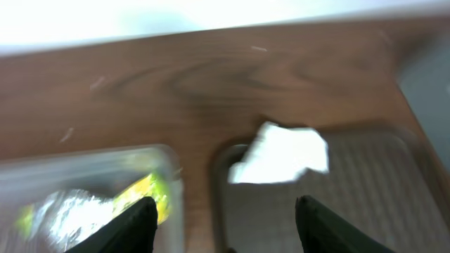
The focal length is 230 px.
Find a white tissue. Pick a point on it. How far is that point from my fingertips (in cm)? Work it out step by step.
Where the fingertips would meet: pixel (224, 207), depth: about 9.5 cm
White tissue: pixel (288, 151), depth: about 28.7 cm
Forward = object depth - fingertip depth = 28.7 - 9.5 = 19.2 cm
Right of the fingertips: about 7.9 cm
Down from the fingertips: about -0.3 cm
Straight-line distance = sqrt(forward^2 + right^2 + down^2) = sqrt(19.2^2 + 7.9^2 + (-0.3)^2) = 20.8 cm
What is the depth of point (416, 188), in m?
0.303
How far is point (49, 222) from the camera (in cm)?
26.9
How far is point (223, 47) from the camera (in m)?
0.380
